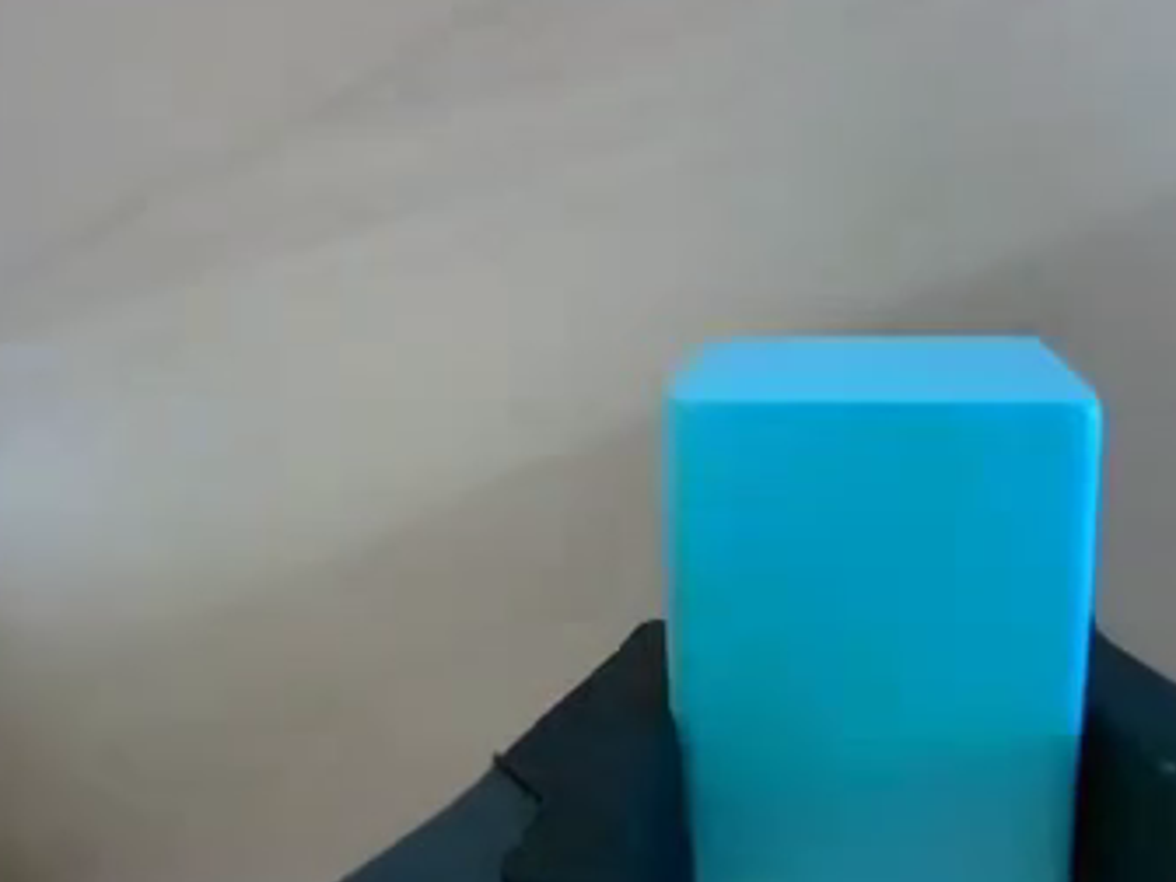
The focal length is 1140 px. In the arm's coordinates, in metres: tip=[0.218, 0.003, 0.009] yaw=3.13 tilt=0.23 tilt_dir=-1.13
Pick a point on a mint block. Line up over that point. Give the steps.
Mint block: at (883, 593)
Going straight down, the gripper lands at: (846, 680)
Gap right in the image ~ 0.003 m
Gap up in the image ~ 0.016 m
Image right, in the arm's axes = (cos(yaw), sin(yaw)) = (cos(3.13), sin(3.13)) = (-1.000, 0.012)
Image up, in the arm's axes = (-sin(yaw), cos(yaw)) = (-0.012, -1.000)
Move = gap right * image right + gap up * image up = 0.003 * (-1.000, 0.012) + 0.016 * (-0.012, -1.000) = (-0.003, -0.016) m
New position = tip + move = (0.218, 0.003) + (-0.003, -0.016) = (0.215, -0.013) m
Length of the move = sqrt((-0.003)**2 + (-0.016)**2) = 0.016 m
Lined up before moving (within 0.02 m)? 0.016 < 0.02, so yes
